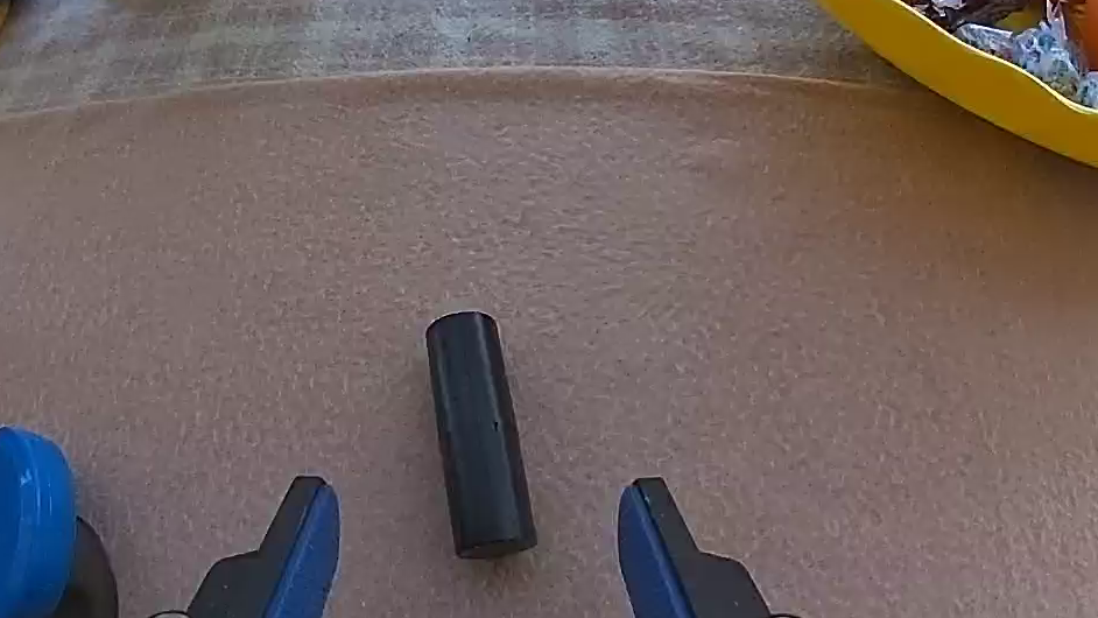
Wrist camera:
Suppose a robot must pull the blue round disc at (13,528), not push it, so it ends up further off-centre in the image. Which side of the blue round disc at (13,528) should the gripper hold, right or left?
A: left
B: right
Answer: A
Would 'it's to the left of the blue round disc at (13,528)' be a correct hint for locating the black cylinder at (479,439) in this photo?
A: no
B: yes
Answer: A
